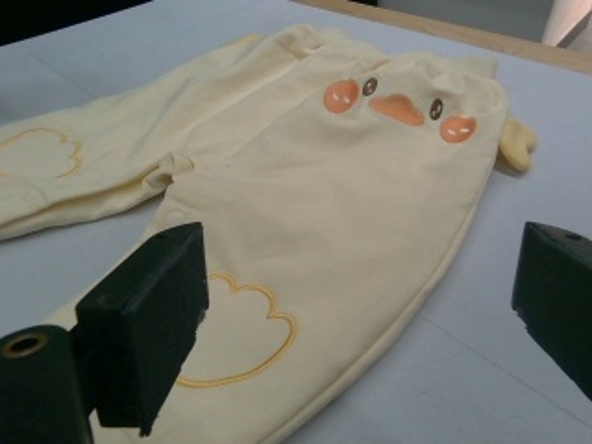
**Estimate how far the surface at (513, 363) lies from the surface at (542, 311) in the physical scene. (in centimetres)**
10.4 cm.

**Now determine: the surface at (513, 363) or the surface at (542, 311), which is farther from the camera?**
The surface at (513, 363).

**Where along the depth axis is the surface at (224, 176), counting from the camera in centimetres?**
24.7 cm.

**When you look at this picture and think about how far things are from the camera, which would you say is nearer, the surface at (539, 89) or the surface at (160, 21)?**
The surface at (539, 89).

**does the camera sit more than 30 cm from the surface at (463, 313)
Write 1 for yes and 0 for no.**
0

